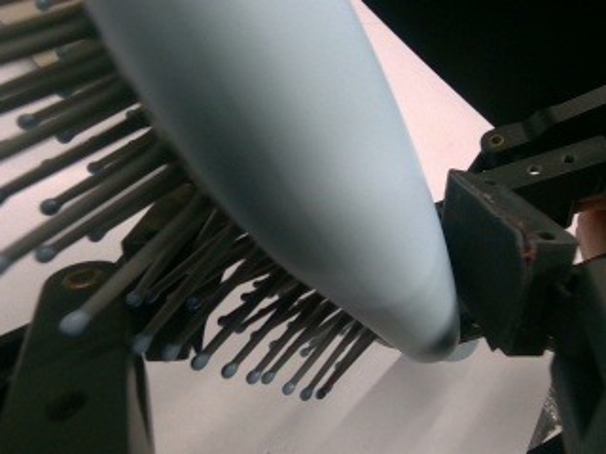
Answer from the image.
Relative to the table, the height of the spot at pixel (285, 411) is 0.0 cm.
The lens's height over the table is 17.3 cm.
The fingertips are 10.2 cm off the table.
